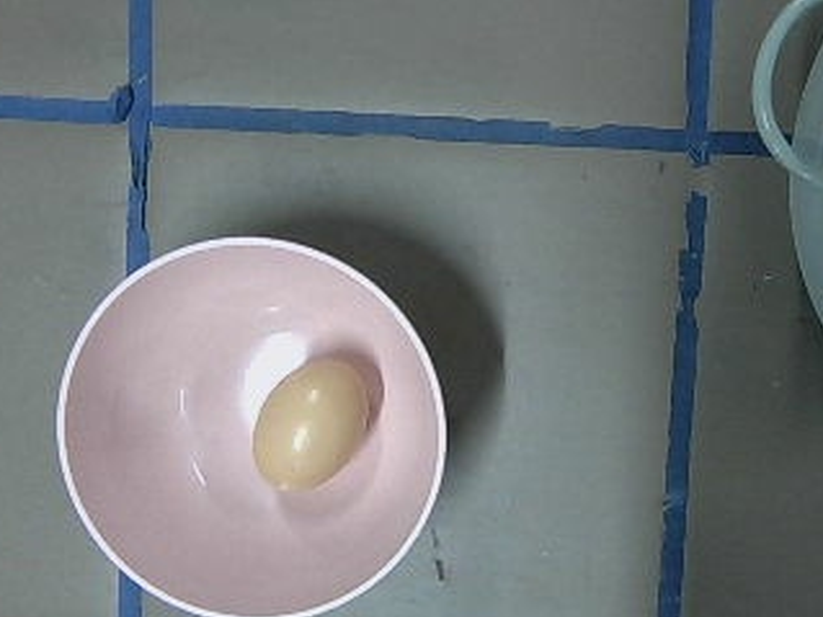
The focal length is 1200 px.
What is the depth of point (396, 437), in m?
0.509
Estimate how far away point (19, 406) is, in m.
0.531
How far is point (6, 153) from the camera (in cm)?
52.0
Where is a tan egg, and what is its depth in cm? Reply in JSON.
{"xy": [313, 416], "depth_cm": 48.9}
